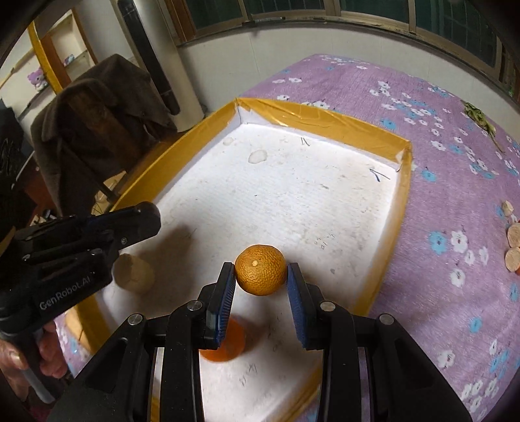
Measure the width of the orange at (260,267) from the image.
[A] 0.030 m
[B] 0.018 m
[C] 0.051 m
[A]
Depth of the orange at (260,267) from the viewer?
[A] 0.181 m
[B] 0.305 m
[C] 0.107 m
[C]
